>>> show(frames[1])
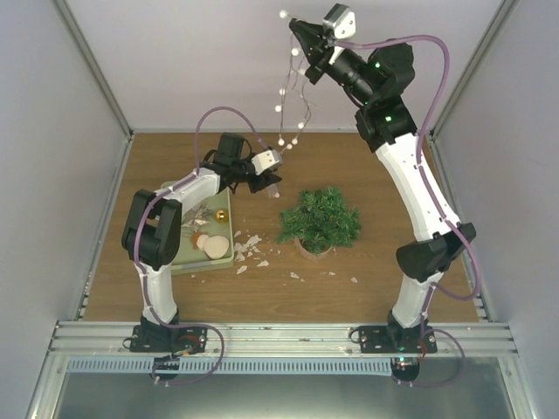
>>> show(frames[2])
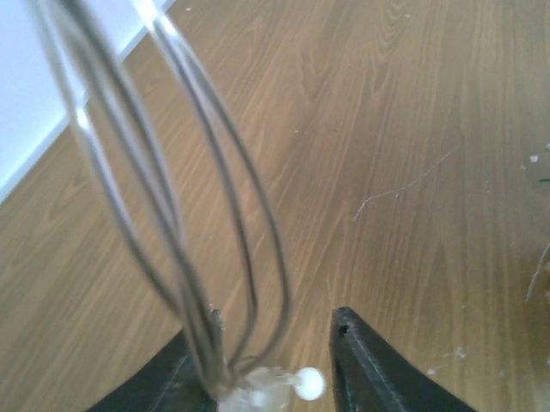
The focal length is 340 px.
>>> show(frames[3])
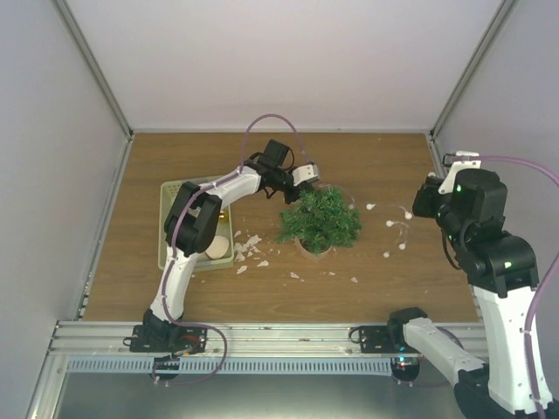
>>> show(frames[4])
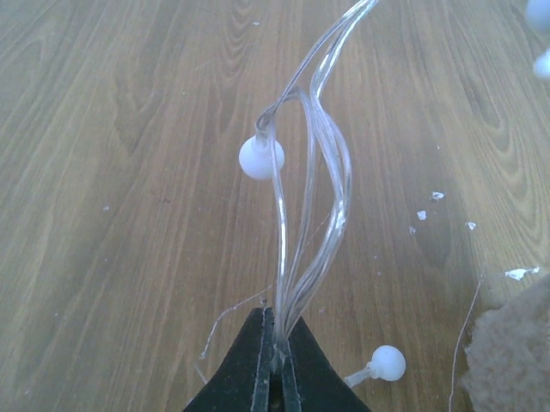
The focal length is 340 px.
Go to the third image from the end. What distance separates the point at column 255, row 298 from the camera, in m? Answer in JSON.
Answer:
{"estimate_m": 0.229}
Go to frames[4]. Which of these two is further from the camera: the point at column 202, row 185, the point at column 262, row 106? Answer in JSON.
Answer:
{"estimate": "point at column 262, row 106"}
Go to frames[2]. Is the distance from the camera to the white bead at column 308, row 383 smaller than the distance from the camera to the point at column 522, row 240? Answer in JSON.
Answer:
{"estimate": true}
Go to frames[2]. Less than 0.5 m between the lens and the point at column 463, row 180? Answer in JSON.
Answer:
{"estimate": true}
